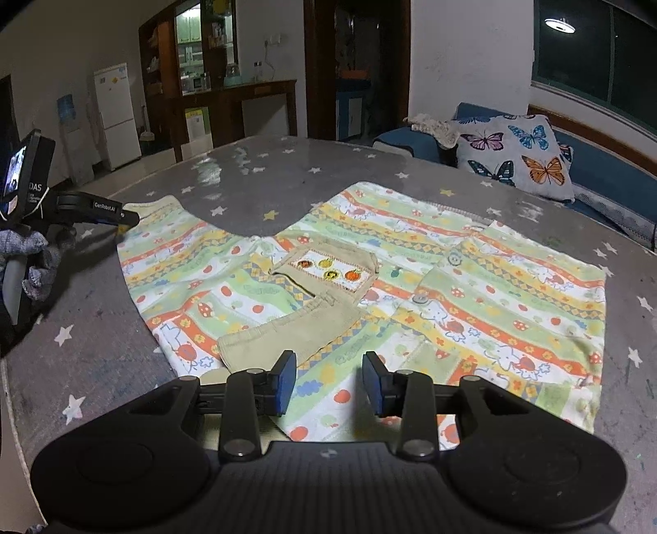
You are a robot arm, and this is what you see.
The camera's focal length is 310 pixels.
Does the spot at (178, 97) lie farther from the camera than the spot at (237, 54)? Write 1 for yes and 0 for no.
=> 0
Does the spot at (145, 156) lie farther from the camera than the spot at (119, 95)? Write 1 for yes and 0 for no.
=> 1
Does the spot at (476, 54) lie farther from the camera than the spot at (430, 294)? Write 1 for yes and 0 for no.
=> 1
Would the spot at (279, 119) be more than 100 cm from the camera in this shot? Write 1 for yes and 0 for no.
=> 1
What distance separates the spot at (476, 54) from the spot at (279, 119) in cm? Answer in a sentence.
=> They're about 174 cm apart.
